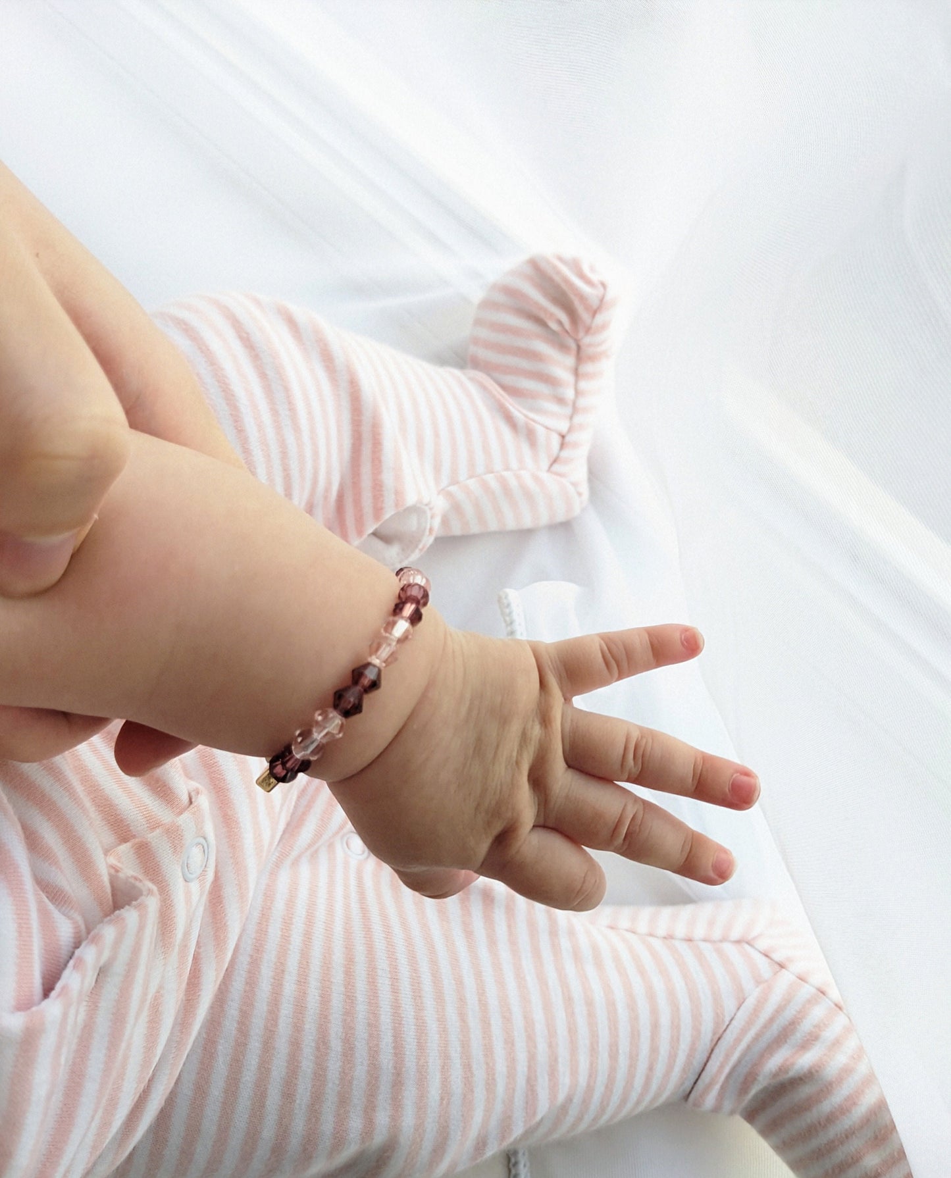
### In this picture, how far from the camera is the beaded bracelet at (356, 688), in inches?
10.8

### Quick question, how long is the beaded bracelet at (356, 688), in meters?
0.046

